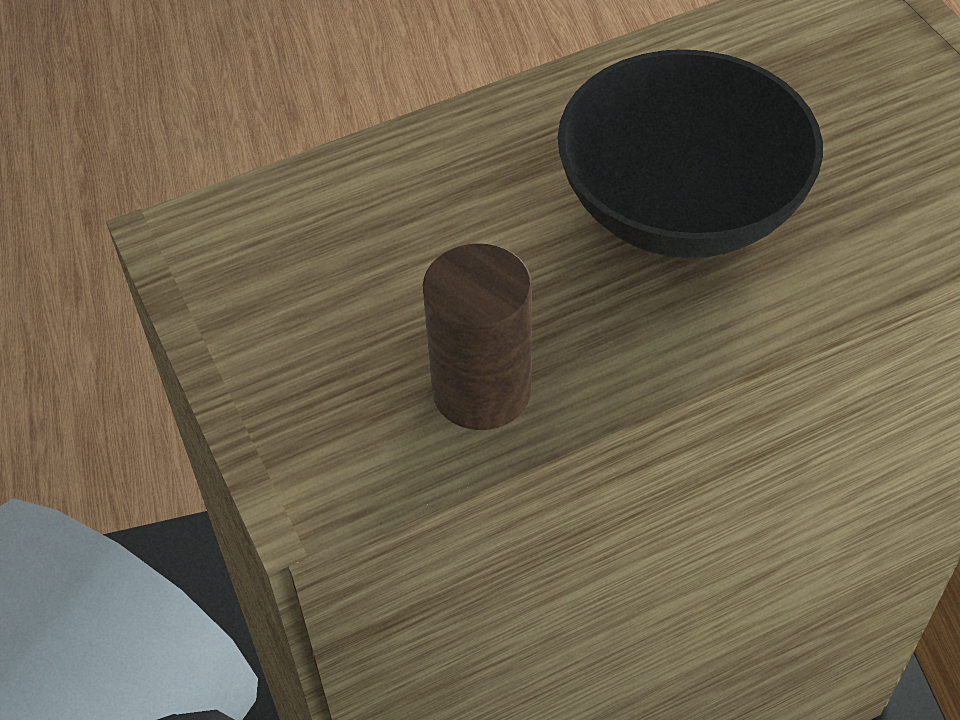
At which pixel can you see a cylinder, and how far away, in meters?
(479,335), 0.505 meters

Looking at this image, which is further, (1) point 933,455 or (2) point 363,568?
(1) point 933,455

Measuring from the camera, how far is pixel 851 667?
0.930 metres

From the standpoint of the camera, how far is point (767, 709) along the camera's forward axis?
913 mm

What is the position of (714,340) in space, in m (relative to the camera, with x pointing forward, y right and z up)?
(0.577, 0.093, 0.008)

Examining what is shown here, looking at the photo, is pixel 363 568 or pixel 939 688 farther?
pixel 939 688

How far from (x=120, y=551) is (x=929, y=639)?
125.2 cm

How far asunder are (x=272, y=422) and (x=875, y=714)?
65.1cm

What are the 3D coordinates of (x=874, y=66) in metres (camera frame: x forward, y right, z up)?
(0.667, 0.181, 0.135)

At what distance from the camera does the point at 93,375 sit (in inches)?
80.57

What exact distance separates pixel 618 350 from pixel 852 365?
0.104m

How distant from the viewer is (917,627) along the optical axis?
3.056 ft

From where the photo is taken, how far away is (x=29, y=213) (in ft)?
7.323

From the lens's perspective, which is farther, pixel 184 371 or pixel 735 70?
pixel 735 70

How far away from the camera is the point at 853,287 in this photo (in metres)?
0.591

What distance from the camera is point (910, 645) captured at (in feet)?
3.133

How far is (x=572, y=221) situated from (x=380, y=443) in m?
0.135

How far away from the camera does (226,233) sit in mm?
617
